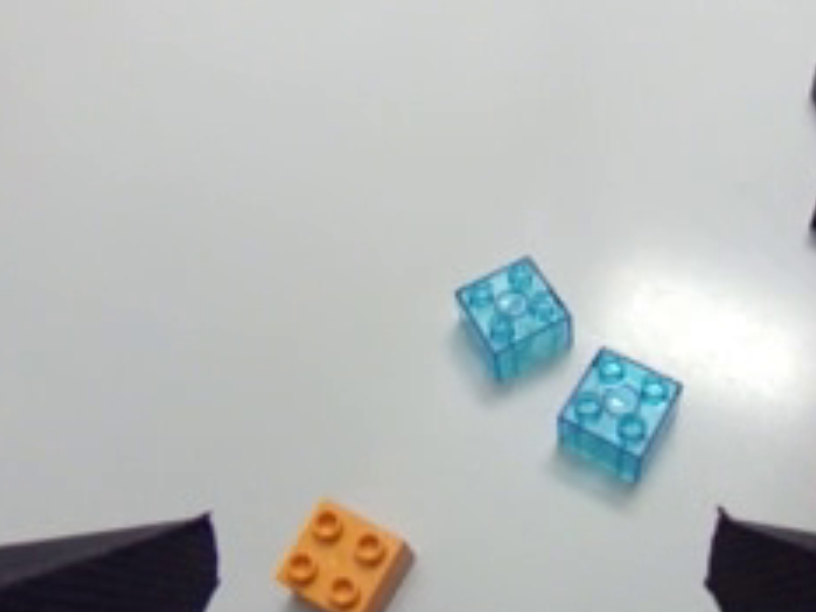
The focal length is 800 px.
Operator: In this picture, how far from the camera is the orange square brick seen at column 341, row 568? (in inches)
Robot: 9 inches
Operator: is the orange square brick seen at column 341, row 568 over 2 inches wide
Yes or no?
Robot: no
